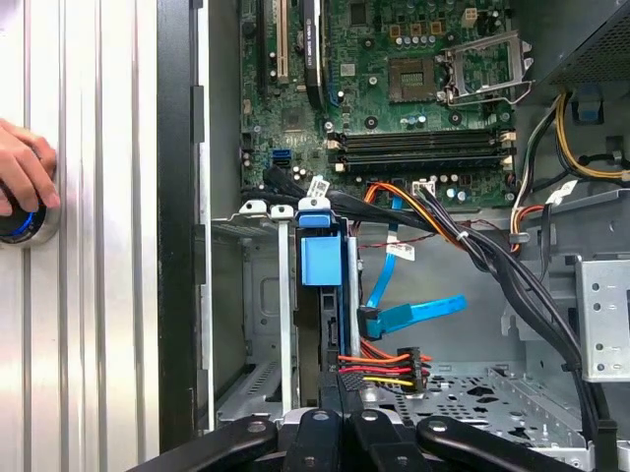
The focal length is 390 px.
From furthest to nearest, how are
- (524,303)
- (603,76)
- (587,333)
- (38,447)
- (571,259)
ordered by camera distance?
1. (38,447)
2. (571,259)
3. (603,76)
4. (524,303)
5. (587,333)

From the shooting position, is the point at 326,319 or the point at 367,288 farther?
the point at 367,288

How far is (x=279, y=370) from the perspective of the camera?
33.9 centimetres

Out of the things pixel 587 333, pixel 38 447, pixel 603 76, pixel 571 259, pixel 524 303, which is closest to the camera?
pixel 587 333

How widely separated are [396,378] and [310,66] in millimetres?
226

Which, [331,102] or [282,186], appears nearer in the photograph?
[282,186]

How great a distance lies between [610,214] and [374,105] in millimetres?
207

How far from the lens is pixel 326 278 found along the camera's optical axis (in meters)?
0.21

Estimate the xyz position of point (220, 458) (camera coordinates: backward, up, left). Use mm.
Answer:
(-94, -53, 23)

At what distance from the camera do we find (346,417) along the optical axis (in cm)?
12.1

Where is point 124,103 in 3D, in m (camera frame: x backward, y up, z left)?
(-0.398, 0.141, 0.193)

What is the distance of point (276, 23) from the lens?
364mm

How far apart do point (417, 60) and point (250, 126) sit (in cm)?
16.4

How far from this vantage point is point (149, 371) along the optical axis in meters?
0.38

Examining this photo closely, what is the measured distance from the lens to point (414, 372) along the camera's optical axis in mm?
215

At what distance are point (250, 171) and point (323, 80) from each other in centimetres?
10.5

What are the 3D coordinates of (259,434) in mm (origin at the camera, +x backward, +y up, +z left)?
(-103, -51, 14)

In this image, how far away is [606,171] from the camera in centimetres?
34.3

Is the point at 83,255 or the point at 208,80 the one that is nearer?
the point at 208,80

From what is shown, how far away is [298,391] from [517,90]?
0.30 meters

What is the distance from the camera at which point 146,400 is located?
38.0cm

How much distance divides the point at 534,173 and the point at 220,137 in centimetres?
26.7

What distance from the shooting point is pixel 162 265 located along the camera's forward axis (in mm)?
202
